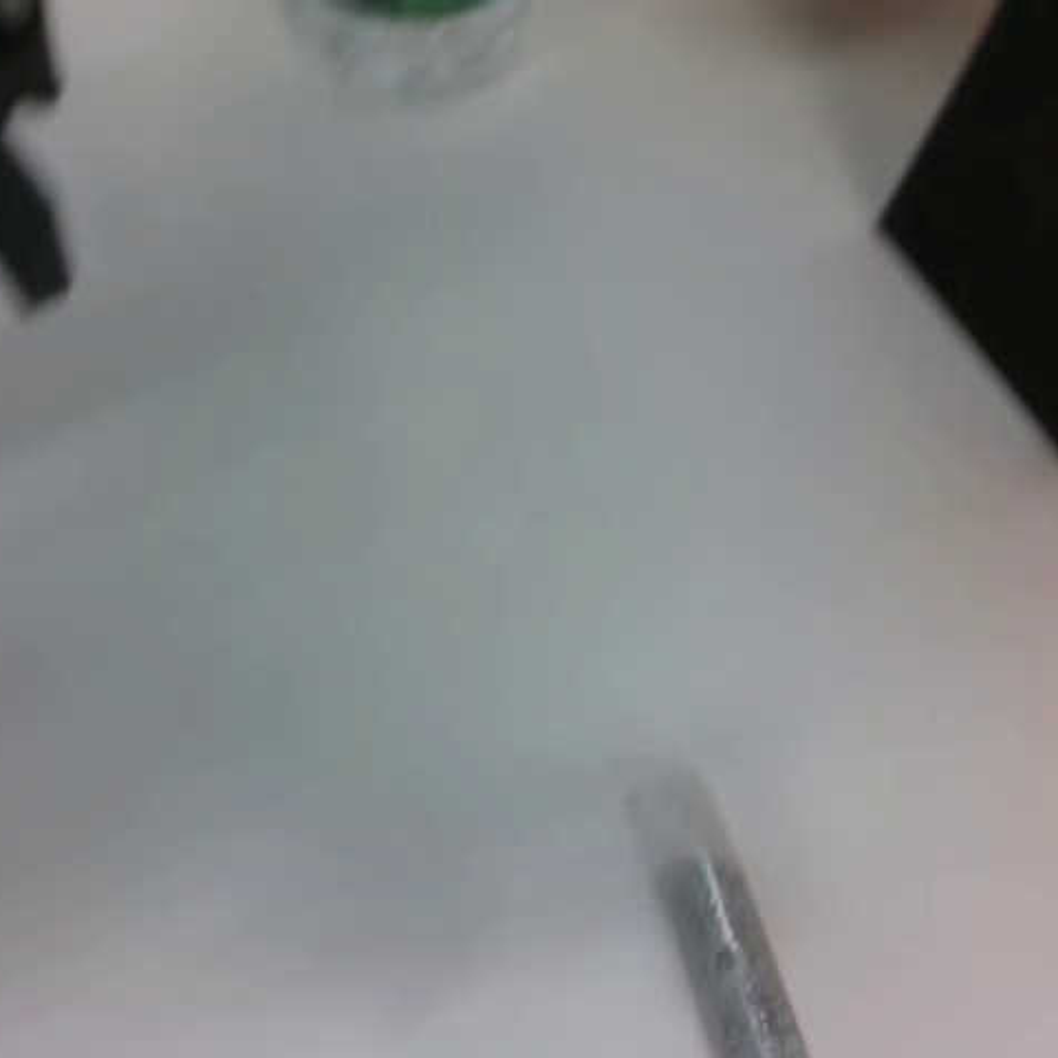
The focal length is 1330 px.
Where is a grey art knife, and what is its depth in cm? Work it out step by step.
Pixel: (717, 926)
Edges: (675, 934), (755, 905)
Span in pixels = √((755 − 675)² + (934 − 905)²) = 85 px
True span ≈ 1.6 cm
Depth = focal length × true span ÷ span in pixels = 1330 × 1.6 ÷ 85 = 25.0 cm
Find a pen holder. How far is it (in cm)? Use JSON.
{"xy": [1026, 267], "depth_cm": 27.0}
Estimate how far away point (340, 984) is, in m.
0.24
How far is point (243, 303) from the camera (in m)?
0.30
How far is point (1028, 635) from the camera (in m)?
0.28
